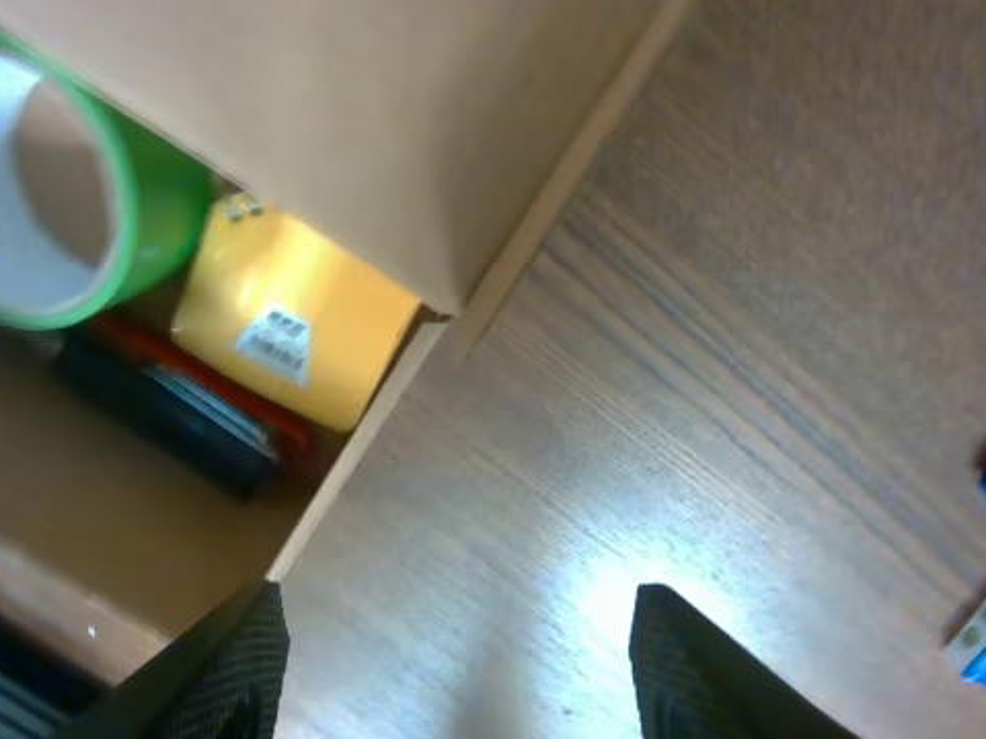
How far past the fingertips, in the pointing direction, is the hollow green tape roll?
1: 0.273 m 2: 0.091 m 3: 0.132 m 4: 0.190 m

4

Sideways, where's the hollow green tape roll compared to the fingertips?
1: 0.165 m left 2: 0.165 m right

1

